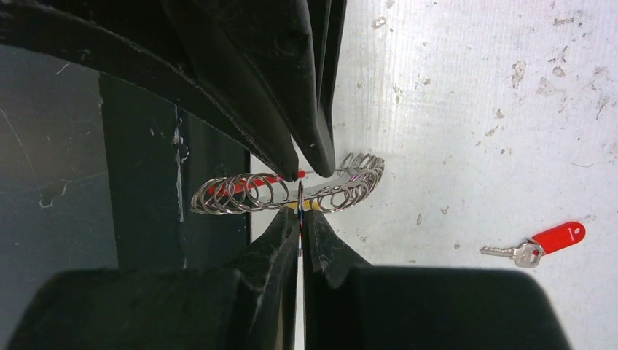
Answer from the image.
Depth reading at the point at (588, 207), in centimeters? Leave out the unit.
Answer: 27.9
What distance separates the point at (304, 41) from the camera, in centimeters? Leave out the unit.
Answer: 7.8
What's the depth of the point at (147, 335) in this frame, in centimeters? Leave out the unit.
Answer: 3.0
what is distance of the point at (97, 79) to the camera
Give it in centimeters. Leave out the unit.
Answer: 28.2
Compare the depth of the point at (89, 249) and the point at (355, 36); which is closer to the camera?
Answer: point at (355, 36)
Quick one: depth of the point at (527, 191), in centimeters? Leave out the unit.
Answer: 28.0
